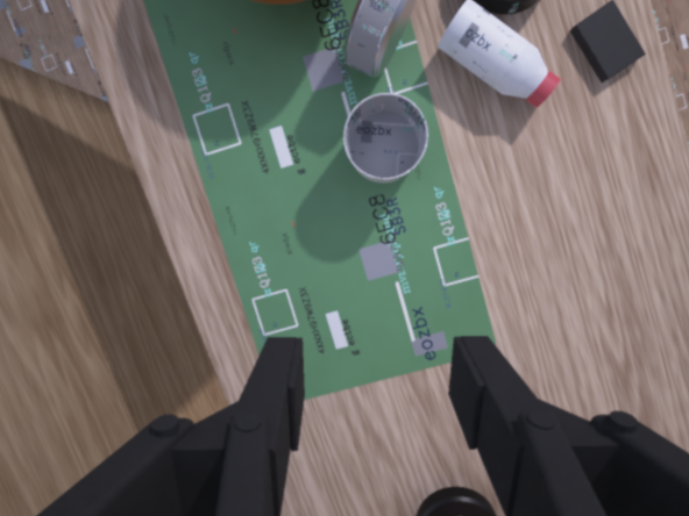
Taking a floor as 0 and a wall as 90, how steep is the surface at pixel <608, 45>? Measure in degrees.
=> 0
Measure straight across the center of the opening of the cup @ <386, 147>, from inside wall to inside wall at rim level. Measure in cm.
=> 6.9
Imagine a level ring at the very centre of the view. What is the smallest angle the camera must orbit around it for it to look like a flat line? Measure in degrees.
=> 83
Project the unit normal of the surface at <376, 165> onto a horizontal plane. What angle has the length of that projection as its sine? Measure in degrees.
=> 0
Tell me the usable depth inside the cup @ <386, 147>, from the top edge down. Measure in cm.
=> 6.0
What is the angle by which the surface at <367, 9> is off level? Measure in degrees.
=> 15
